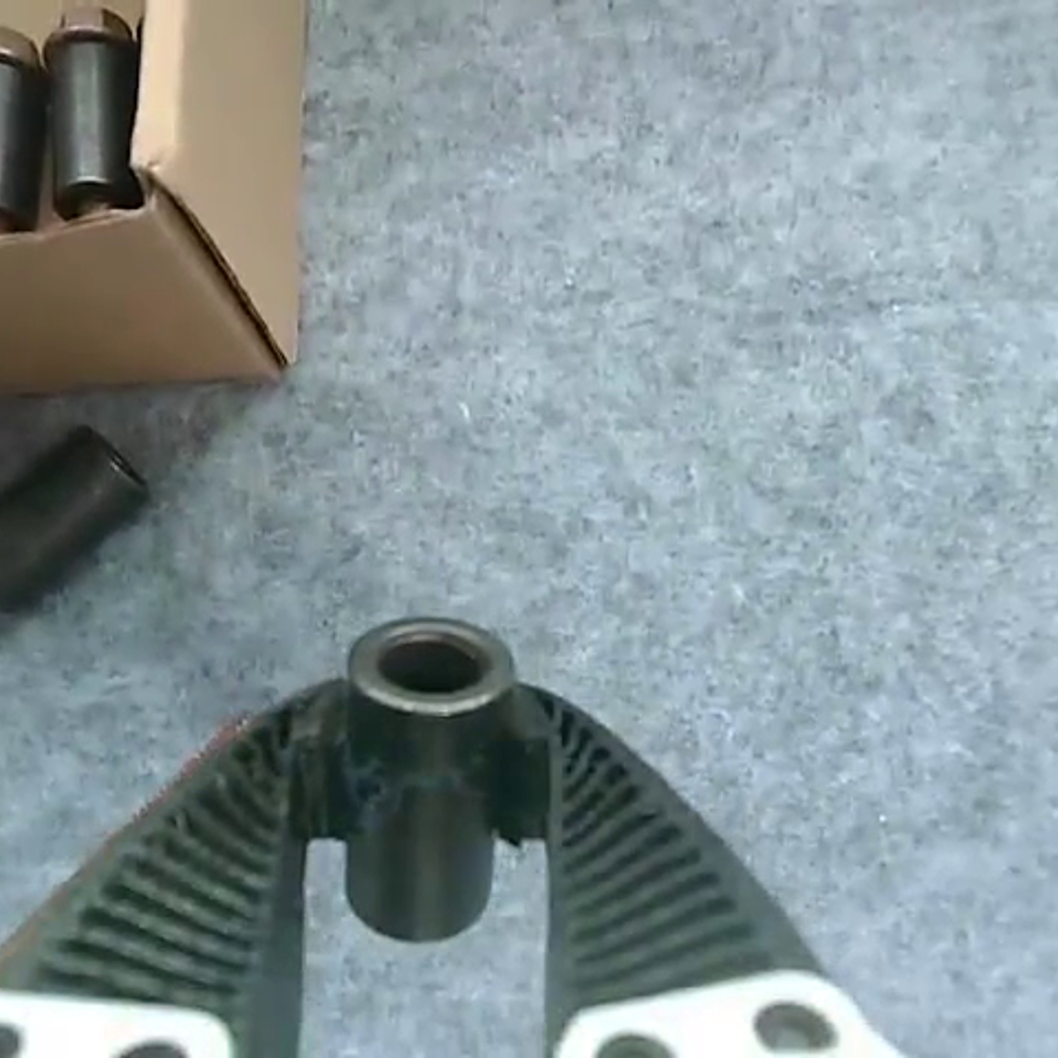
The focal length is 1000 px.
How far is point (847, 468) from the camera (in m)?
0.18
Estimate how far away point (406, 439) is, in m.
0.19
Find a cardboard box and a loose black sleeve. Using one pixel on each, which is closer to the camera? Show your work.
Cardboard box: pixel (42, 298), depth ≈ 15.6 cm
Loose black sleeve: pixel (42, 519), depth ≈ 18.0 cm
Comparison: 15.6 < 18.0
Closer to the camera: cardboard box
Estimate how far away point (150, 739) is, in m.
0.18
